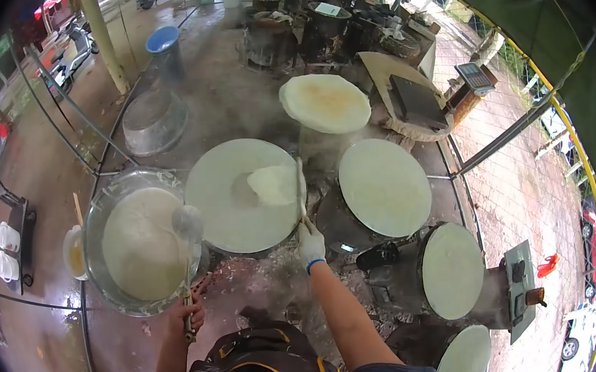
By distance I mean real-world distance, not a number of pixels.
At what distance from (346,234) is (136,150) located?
1429 mm

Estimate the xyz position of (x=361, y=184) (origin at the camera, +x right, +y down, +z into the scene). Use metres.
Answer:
(0.209, -0.006, 0.723)

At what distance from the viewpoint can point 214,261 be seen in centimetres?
131.8

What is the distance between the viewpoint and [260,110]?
204.7 centimetres

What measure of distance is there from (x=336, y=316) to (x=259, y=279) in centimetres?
104.9

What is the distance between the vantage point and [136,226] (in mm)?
733

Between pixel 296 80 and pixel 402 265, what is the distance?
939mm

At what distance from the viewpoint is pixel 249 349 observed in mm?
385

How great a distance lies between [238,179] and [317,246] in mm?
330

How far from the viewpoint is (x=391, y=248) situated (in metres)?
0.94

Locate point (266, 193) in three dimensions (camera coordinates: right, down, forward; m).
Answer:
(-0.097, 0.024, 0.694)

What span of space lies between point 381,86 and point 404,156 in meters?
0.67

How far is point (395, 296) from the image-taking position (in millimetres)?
821

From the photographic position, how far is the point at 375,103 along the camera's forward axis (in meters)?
1.45

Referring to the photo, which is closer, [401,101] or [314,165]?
[401,101]

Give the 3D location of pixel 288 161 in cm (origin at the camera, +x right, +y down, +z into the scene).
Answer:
(-3.3, -8.2, 75.5)

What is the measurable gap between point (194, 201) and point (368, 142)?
0.65 m

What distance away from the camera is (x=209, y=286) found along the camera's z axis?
4.039 ft

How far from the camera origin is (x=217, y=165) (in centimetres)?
69.9
